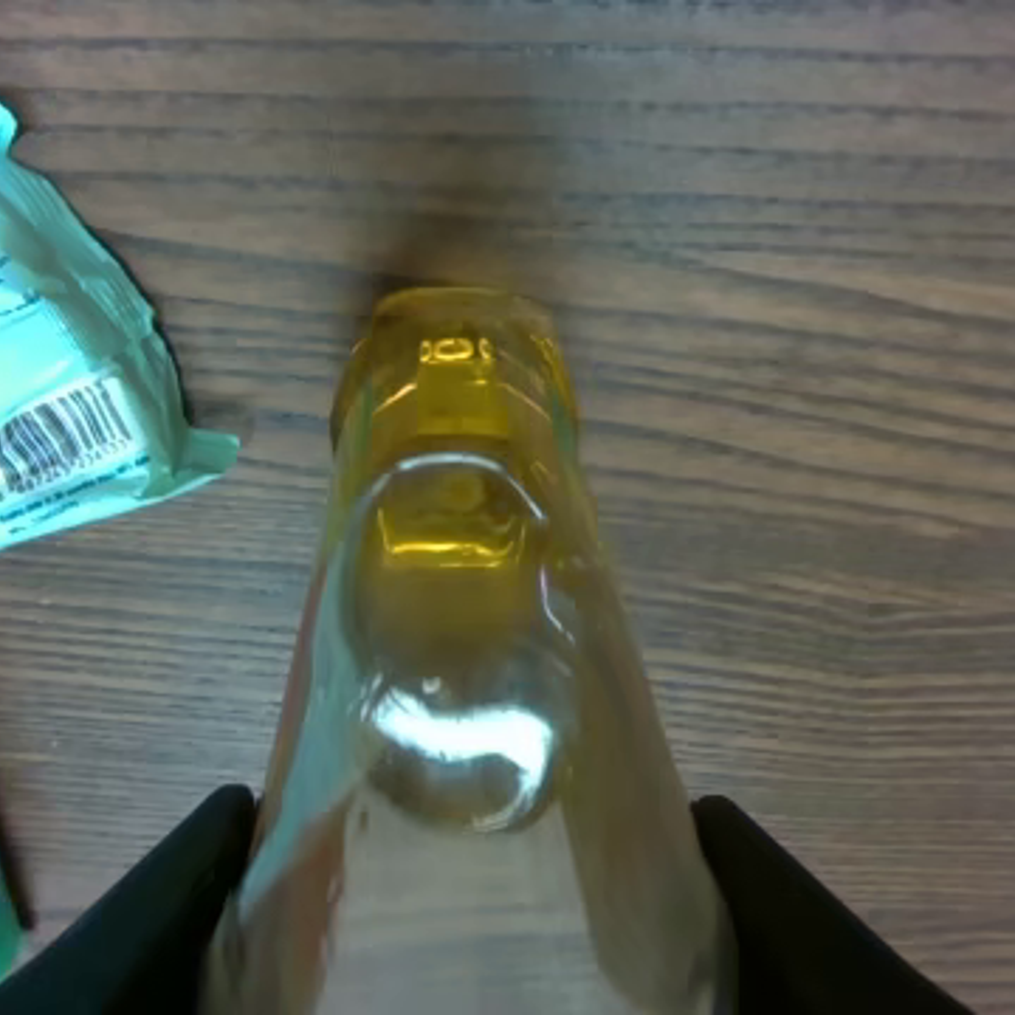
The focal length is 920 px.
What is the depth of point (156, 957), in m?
0.07
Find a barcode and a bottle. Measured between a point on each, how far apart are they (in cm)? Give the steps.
Barcode: at (66, 432), depth ≈ 16.3 cm
Bottle: at (480, 878), depth ≈ 7.6 cm
Difference across the image ≈ 8.8 cm
Depth difference = 16.3 − 7.6 = 8.7 cm
Straight-line distance = √(difference across the image² + depth difference²) = √(8.8² + 8.7²) = 12.4 cm
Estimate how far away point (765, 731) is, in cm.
21.8
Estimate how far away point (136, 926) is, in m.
0.07
